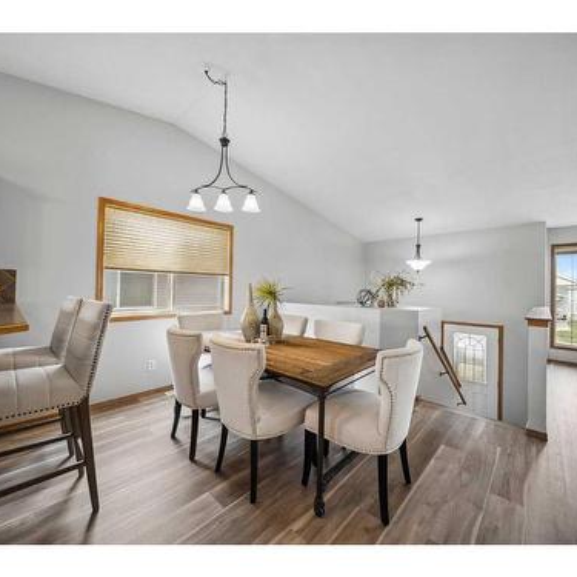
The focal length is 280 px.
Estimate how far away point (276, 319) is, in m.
2.322
